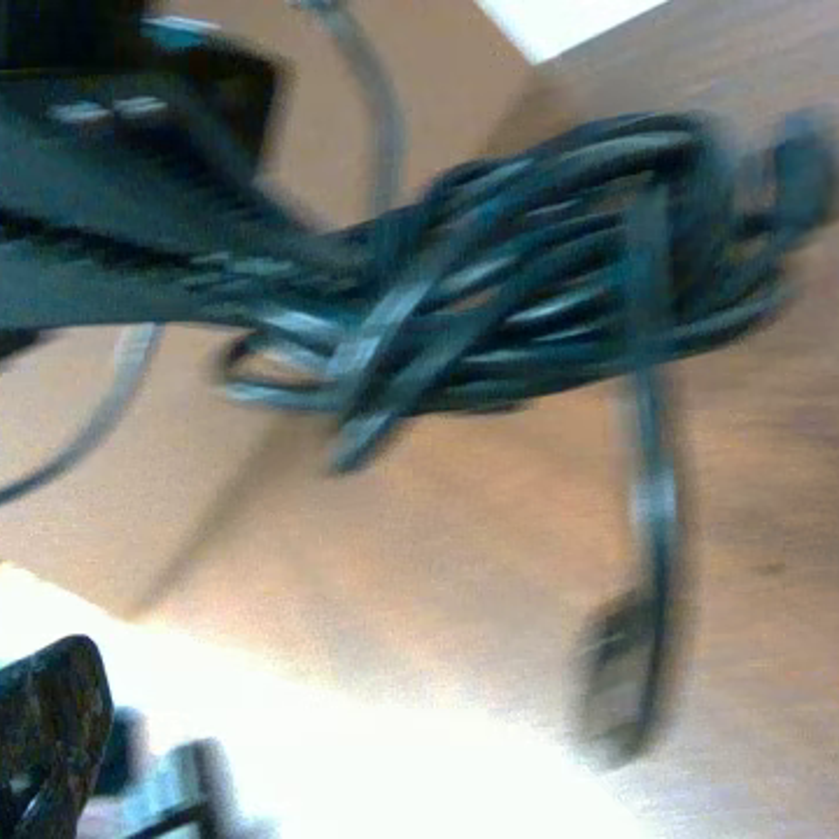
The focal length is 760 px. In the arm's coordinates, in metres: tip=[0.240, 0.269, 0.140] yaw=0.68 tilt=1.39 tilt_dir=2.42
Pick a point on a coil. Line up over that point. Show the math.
Coil: at (534, 259)
Spot straight below the gripper: below the picture
Gap right in the picture ≈ 0.020 m
Gap up in the picture ≈ 0.080 m
Picture right, in the arm's axes = (cos(yaw), sin(yaw)) = (cos(0.68), sin(0.68)) = (0.778, 0.629)
Picture up, in the arm's axes = (-sin(yaw), cos(yaw)) = (-0.629, 0.778)
Move = gap right * picture right + gap up * picture up = 0.020 * (0.778, 0.629) + 0.080 * (-0.629, 0.778) = (-0.035, 0.075) m
Goal = tip + move = (0.240, 0.269) + (-0.035, 0.075) = (0.205, 0.344) m
Distance to move = sqrt((-0.035)^2 + 0.075^2) = 0.083 m
Lined up before the move (within 0.02 m)? 0.083 >= 0.02, so no
